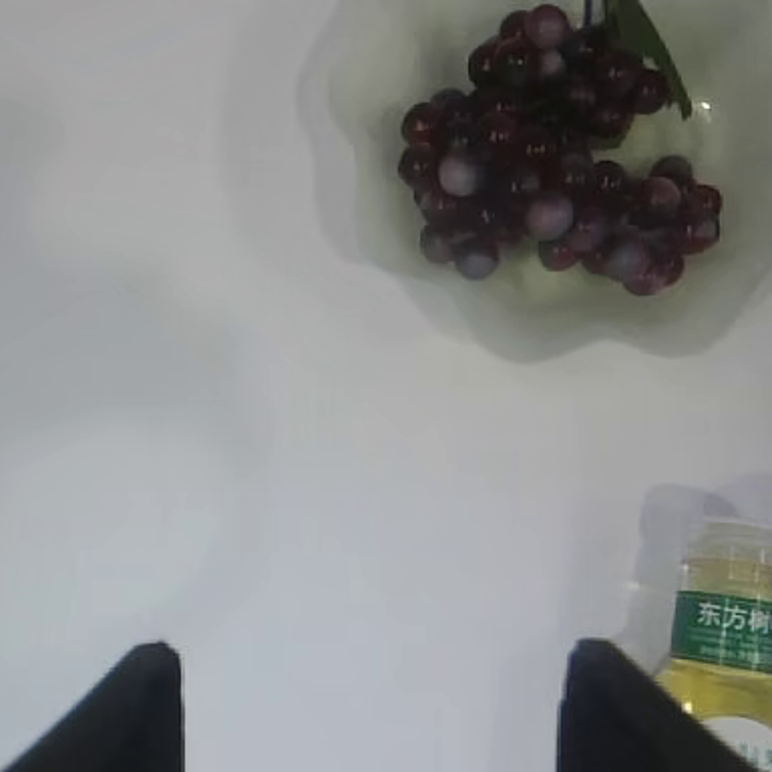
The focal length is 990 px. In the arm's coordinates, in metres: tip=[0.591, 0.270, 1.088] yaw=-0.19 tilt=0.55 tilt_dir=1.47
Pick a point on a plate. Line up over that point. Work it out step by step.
Plate: pixel (762, 181)
Going straight down, the gripper lands at: (398, 650)
Error right in the picture ≈ 0.167 m
Error up in the picture ≈ 0.212 m
Picture right, in the arm's axes = (cos(yaw), sin(yaw)) = (cos(-0.19), sin(-0.19)) = (0.982, -0.189)
Picture up, in the arm's axes = (-sin(yaw), cos(yaw)) = (0.189, 0.982)
Move = error right × picture right + error up × picture up = 0.167 × (0.982, -0.189) + 0.212 × (0.189, 0.982) = (0.204, 0.177) m
Goal = tip + move = (0.591, 0.270) + (0.204, 0.177) = (0.795, 0.447) m
Distance to move = √(0.204² + 0.177²) = 0.270 m
Already lined up (within 0.02 m)? 0.270 ≥ 0.02, so no
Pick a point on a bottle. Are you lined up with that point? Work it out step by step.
Bottle: pixel (732, 644)
Going straight down, the gripper lands at: (398, 650)
Error right in the picture ≈ 0.128 m
Error up in the picture ≈ 0.004 m
Picture right, in the arm's axes = (cos(yaw), sin(yaw)) = (cos(-0.19), sin(-0.19)) = (0.982, -0.189)
Picture up, in the arm's axes = (-sin(yaw), cos(yaw)) = (0.189, 0.982)
Move = error right × picture right + error up × picture up = 0.128 × (0.982, -0.189) + 0.004 × (0.189, 0.982) = (0.126, -0.020) m
Goal = tip + move = (0.591, 0.270) + (0.126, -0.020) = (0.717, 0.250) m
Distance to move = √(0.126² + (-0.020)²) = 0.128 m
Lined up (within 0.02 m)? 0.128 ≥ 0.02, so no
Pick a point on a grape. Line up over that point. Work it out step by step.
Grape: pixel (561, 141)
Going straight down, the gripper lands at: (398, 650)
Error right in the picture ≈ 0.067 m
Error up in the picture ≈ 0.205 m
Picture right, in the arm's axes = (cos(yaw), sin(yaw)) = (cos(-0.19), sin(-0.19)) = (0.982, -0.189)
Picture up, in the arm's axes = (-sin(yaw), cos(yaw)) = (0.189, 0.982)
Move = error right × picture right + error up × picture up = 0.067 × (0.982, -0.189) + 0.205 × (0.189, 0.982) = (0.105, 0.189) m
Goal = tip + move = (0.591, 0.270) + (0.105, 0.189) = (0.696, 0.459) m
Distance to move = √(0.105² + 0.189²) = 0.216 m
Already lined up (within 0.02 m)? 0.216 ≥ 0.02, so no
